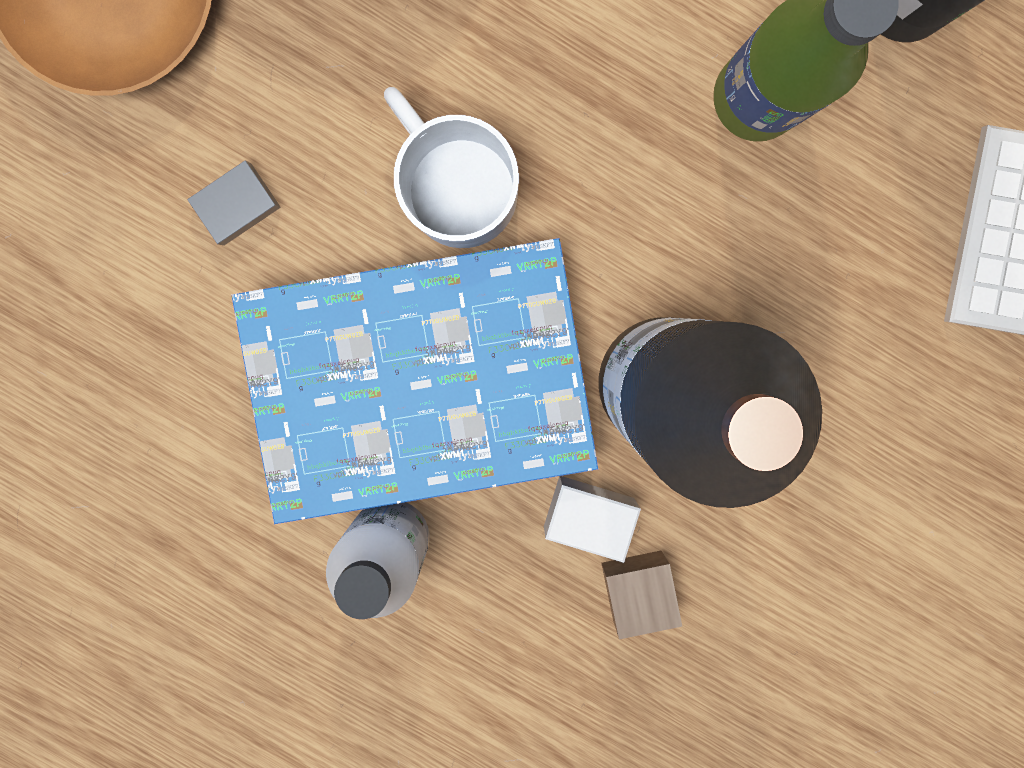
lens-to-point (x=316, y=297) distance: 708 millimetres
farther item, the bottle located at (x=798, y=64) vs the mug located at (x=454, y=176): The mug
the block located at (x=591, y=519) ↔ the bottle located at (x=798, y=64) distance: 304 millimetres
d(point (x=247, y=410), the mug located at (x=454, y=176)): 209 millimetres
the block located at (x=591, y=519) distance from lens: 735 millimetres
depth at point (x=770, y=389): 491 millimetres
